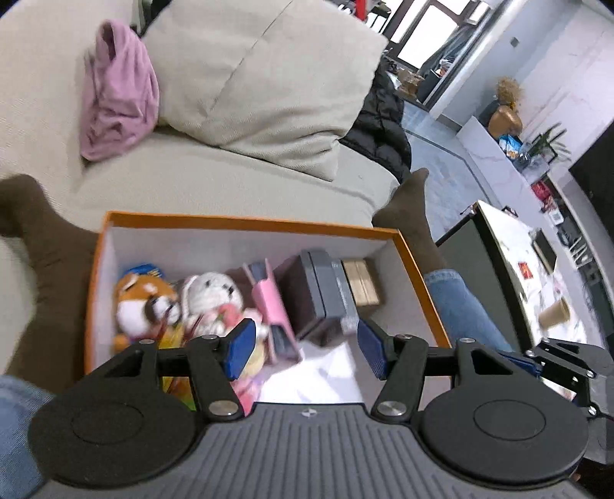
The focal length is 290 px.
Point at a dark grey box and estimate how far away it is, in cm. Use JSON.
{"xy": [319, 288], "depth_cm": 27.3}
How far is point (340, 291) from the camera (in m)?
0.30
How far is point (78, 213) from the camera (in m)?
0.29
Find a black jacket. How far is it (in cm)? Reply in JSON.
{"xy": [384, 123], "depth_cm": 58.1}
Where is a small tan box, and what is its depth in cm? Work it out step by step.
Pixel: (363, 282)
Edge pixels: (354, 259), (370, 306)
Size in the image = √((370 - 354)² + (306 - 259)²) = 50 px
Physical size ≈ 5.8 cm
Depth = focal length × physical size / size in the image = 290 × 5.8 / 50 = 33.6 cm
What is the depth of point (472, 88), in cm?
197.7
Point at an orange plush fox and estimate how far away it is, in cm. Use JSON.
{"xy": [144, 303], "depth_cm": 20.7}
